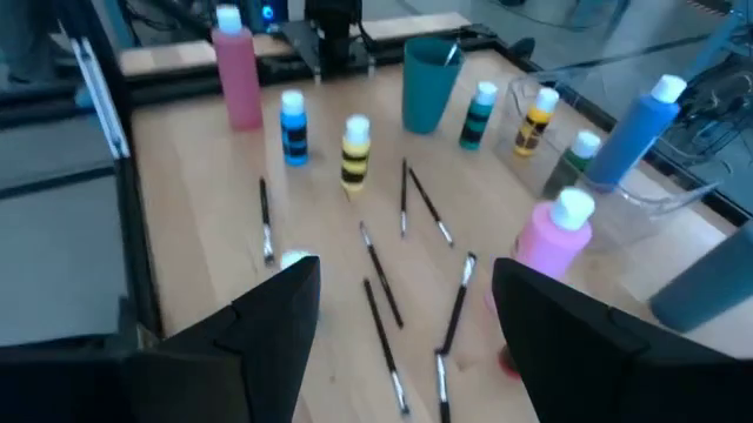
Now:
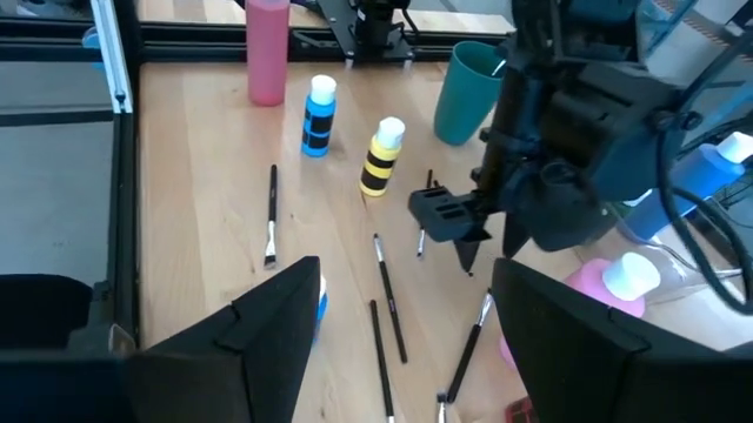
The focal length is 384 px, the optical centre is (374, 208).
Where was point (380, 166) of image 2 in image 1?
[354, 162]
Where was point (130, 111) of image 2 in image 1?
[127, 154]
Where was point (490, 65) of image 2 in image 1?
[442, 55]
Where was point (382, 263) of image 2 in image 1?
[371, 247]
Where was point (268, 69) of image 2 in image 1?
[243, 96]
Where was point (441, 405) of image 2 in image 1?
[438, 357]
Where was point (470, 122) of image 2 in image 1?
[434, 110]
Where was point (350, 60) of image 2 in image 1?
[318, 76]
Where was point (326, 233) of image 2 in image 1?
[316, 229]
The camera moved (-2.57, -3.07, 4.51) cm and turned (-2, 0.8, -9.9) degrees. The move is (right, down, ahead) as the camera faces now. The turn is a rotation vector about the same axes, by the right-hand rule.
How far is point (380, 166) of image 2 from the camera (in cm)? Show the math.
Match in image 1: (354, 162)
Lens distortion: small
Without the rotation = (354, 162) rotated by (2, -0.8, 9.9) degrees = (358, 145)
Shift in x = 358 − 380 = -22 px
Pixels from centre = 358 − 374 = -16 px
Depth = (focal length × move right − pixels from centre × move ahead) / shift = (384 × (-2.57) − (-16) × 4.51) / (-22) = (-986.88 − (-72.16)) / (-22) = -914.72 / (-22) = 41.6 cm
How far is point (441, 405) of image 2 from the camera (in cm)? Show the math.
Match in image 1: (438, 357)
Lens distortion: small
Without the rotation = (438, 357) rotated by (2, -0.8, 9.9) degrees = (407, 350)
Shift in y = 350 − 405 = -55 px
Pixels from centre = 350 − 208 = 142 px
Depth = (focal length × move down − pixels from centre × move ahead) / shift = (384 × (-3.07) − 142 × 4.51) / (-55) = (-1178.88 − 640.42) / (-55) = -1819.3 / (-55) = 33.1 cm
